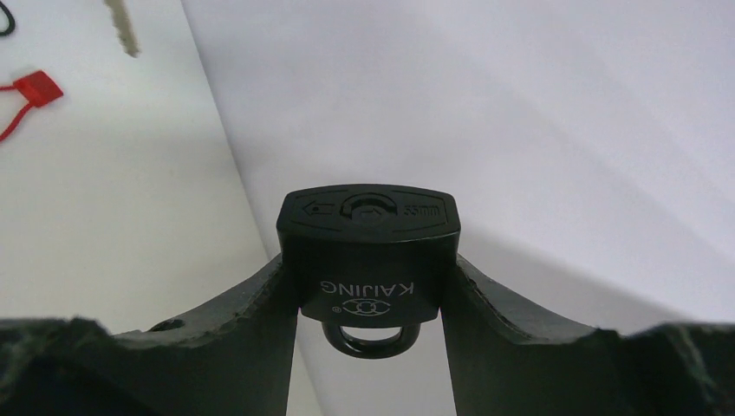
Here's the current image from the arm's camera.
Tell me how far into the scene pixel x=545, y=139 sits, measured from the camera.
0.571 m

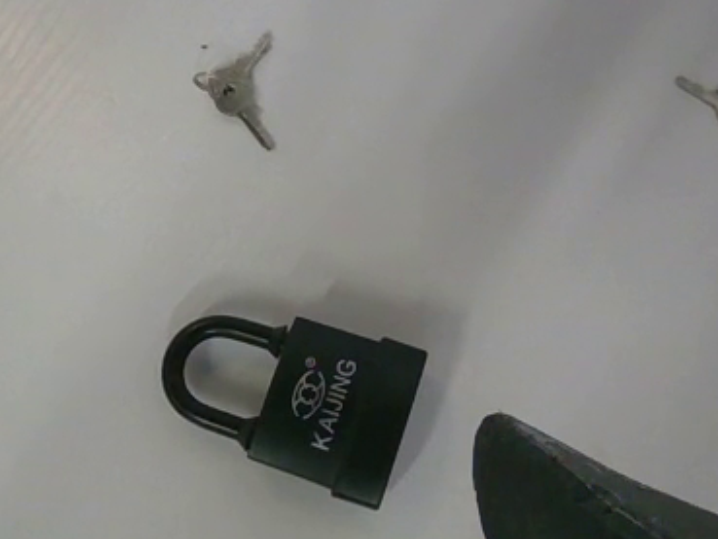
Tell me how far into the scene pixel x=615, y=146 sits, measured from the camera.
0.345 m

